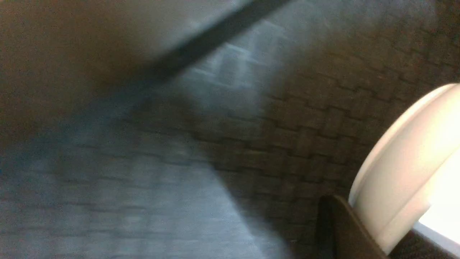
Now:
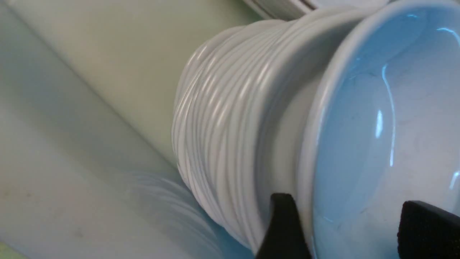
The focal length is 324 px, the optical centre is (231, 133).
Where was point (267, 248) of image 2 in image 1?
on the gripper
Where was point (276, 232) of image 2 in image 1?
on the gripper
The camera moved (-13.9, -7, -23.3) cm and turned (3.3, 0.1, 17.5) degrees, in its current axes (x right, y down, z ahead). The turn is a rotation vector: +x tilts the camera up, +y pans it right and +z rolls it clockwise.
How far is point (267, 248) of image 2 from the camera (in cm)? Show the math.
Same point in image 1: it moves with the camera, so can't triangulate
Depth by eye: about 7.8 cm
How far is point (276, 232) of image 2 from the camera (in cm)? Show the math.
Same point in image 1: it moves with the camera, so can't triangulate
Depth by eye: about 8.6 cm
